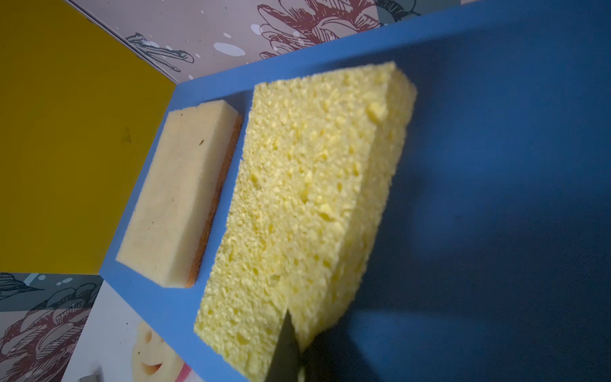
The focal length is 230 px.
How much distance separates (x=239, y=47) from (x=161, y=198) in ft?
1.188

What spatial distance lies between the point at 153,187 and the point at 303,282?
147 mm

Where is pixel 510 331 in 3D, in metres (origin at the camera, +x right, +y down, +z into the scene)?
(0.062, 0.040, 0.070)

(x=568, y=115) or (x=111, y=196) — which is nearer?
(x=568, y=115)

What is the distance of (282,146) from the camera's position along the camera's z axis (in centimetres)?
9.2

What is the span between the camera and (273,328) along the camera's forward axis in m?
0.082

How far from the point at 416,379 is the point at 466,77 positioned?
0.367ft

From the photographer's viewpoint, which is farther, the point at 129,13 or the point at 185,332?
the point at 129,13

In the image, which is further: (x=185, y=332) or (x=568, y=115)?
(x=185, y=332)

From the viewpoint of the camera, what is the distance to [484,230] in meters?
0.080

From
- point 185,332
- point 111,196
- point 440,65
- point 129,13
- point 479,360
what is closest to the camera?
point 479,360

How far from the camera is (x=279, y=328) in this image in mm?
80

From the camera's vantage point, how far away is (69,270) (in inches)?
7.81

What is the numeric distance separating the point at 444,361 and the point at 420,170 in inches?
2.50

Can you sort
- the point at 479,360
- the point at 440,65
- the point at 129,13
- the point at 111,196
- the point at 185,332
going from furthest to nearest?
the point at 129,13, the point at 111,196, the point at 185,332, the point at 440,65, the point at 479,360

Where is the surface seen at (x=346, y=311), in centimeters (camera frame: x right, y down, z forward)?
(1.7, 4.6, 9.3)

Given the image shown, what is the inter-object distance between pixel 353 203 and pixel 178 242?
116 mm

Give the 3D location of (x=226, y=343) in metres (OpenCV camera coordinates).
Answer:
(-0.033, 0.059, 0.094)

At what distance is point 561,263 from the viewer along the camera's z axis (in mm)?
69

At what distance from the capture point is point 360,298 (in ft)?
0.304

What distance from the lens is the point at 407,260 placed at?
0.088 meters

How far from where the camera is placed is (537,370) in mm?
65

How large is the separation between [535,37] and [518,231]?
7.3 centimetres
